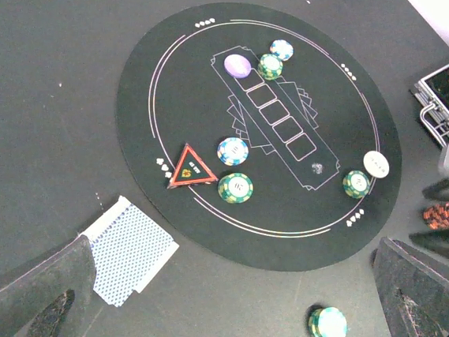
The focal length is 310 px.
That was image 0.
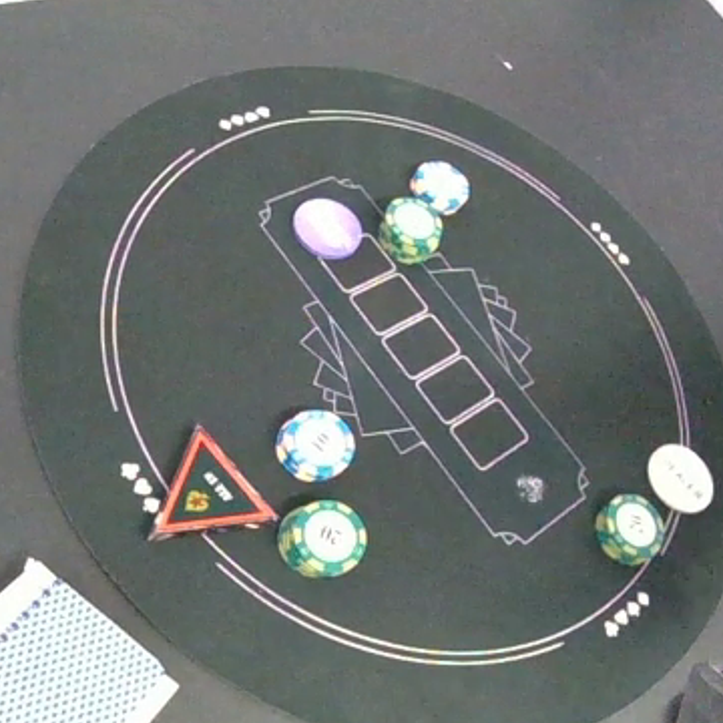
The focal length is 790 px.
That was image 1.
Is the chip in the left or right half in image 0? Right.
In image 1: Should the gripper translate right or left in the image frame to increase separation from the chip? Left.
